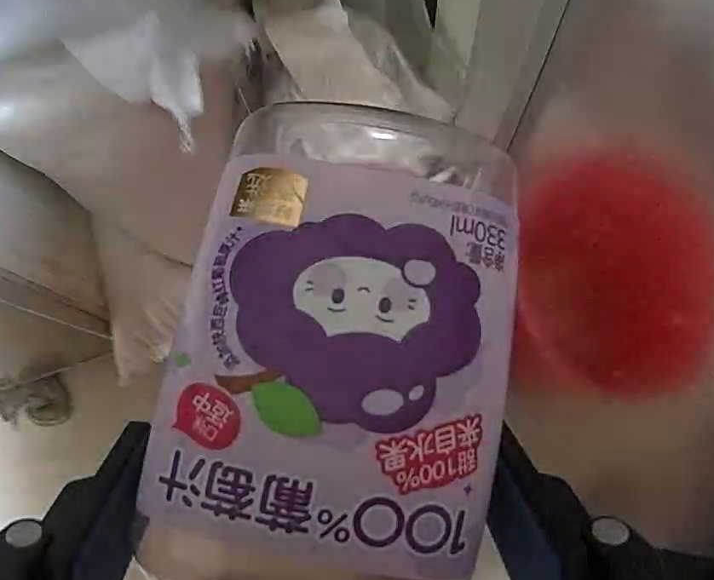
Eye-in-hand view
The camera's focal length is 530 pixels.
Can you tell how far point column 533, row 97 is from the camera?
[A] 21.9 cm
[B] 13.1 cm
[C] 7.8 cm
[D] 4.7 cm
[A] 21.9 cm

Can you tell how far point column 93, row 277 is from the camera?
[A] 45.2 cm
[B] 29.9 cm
[A] 45.2 cm

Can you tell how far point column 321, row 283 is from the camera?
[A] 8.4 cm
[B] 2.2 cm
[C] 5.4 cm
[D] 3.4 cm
[A] 8.4 cm

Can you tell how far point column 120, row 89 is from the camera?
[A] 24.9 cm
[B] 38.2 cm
[A] 24.9 cm

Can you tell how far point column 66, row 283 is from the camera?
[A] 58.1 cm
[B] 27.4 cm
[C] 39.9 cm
[C] 39.9 cm

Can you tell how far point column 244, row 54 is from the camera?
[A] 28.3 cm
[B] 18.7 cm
[A] 28.3 cm

